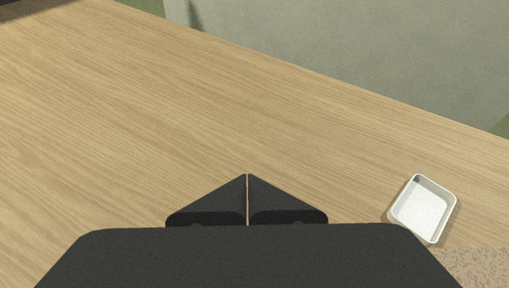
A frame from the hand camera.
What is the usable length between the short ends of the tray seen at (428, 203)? 0.078m
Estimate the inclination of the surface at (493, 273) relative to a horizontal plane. 0°
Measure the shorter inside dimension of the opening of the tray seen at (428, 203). 0.046m
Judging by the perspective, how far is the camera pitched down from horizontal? 48°
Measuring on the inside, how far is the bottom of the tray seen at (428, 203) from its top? 0.008m
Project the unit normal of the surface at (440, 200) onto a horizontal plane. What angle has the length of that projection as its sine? 0°
